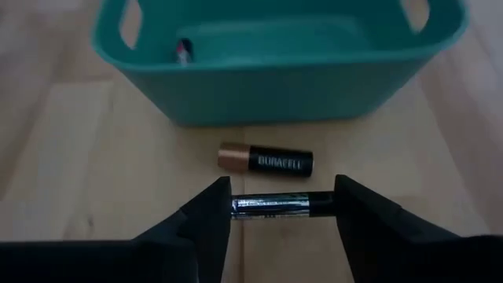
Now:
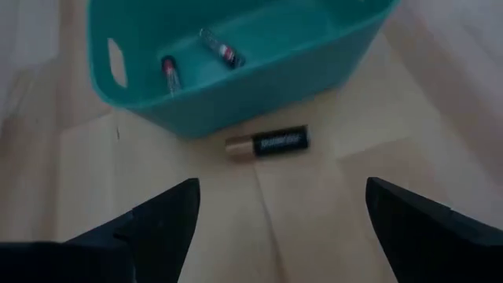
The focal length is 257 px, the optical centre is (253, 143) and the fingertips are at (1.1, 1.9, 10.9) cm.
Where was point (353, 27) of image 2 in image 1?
[398, 53]
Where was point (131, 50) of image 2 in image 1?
[153, 18]
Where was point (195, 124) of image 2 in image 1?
[192, 112]
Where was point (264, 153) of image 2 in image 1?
[259, 169]
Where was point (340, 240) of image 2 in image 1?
out of view
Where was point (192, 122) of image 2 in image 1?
[190, 109]
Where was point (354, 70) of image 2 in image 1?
[380, 106]
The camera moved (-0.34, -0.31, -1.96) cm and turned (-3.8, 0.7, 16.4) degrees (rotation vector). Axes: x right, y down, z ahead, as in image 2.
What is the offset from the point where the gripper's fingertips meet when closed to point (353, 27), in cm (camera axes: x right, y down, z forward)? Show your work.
In image 1: (398, 53)
Lens distortion: small
With the camera's turn undone = (398, 53) rotated by (3.8, -0.7, -16.4) degrees = (364, -4)
Parallax in y = -4 − 27 = -31 px
Pixels from centre = -4 − 143 = -147 px
Depth = (focal length × move down − pixels from centre × move ahead) / parallax = (257 × (-0.31) − (-147) × (-1.96)) / (-31) = (-79.67 − 288.12) / (-31) = -367.79 / (-31) = 11.9 cm
Right of the camera = (x − centre x) × depth / focal length = (353 − 253) × 11.9 / 257 = 4.6 cm
Down from the camera = (y − centre y) × depth / focal length = (27 − 143) × 11.9 / 257 = -5.4 cm
From the fingertips = (right, down, depth) − fingertips = (4.6, -5.4, 11.9) − (1.1, 1.9, 10.9) = (3.5, -7.3, 1.0) cm
Between the fingers? no
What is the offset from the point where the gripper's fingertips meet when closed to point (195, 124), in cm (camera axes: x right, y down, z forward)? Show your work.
In image 1: (192, 112)
Lens distortion: small
With the camera's turn undone = (192, 112) rotated by (3.8, -0.7, -16.4) degrees = (179, 114)
Parallax in x = 179 − 195 = -16 px
Pixels from centre = 179 − 253 = -74 px
Depth = (focal length × move right − pixels from centre × move ahead) / parallax = (257 × (-0.34) − (-74) × (-1.96)) / (-16) = (-87.38 − 145.04) / (-16) = -232.42 / (-16) = 14.5 cm
Right of the camera = (x − centre x) × depth / focal length = (195 − 253) × 14.5 / 257 = -3.3 cm
Down from the camera = (y − centre y) × depth / focal length = (124 − 143) × 14.5 / 257 = -1.1 cm
From the fingertips = (right, down, depth) − fingertips = (-3.3, -1.1, 14.5) − (1.1, 1.9, 10.9) = (-4.4, -3.0, 3.6) cm
Between the fingers? no
